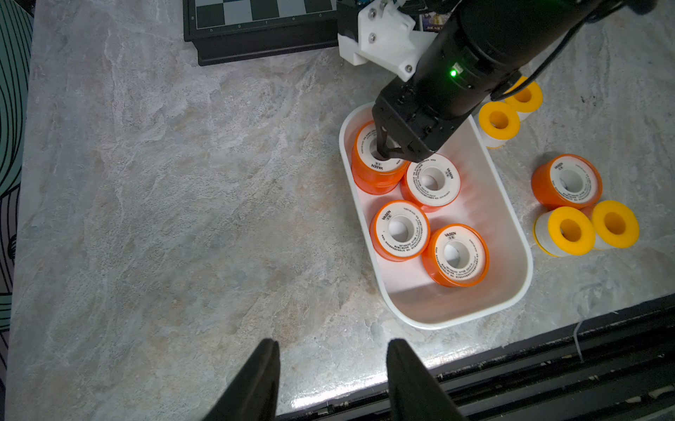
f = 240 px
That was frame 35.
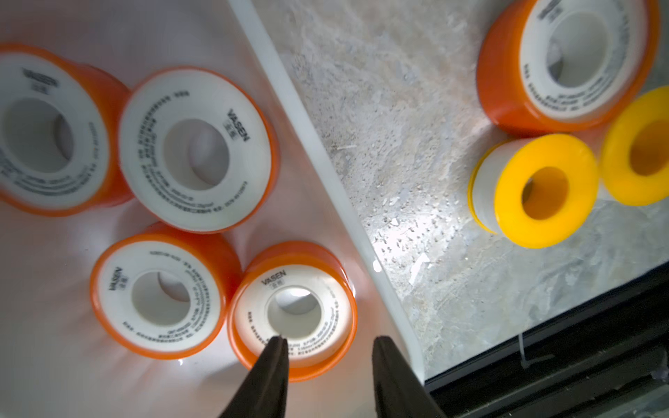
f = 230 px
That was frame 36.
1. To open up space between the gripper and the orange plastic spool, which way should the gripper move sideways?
Right.
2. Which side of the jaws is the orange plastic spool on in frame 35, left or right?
Right.
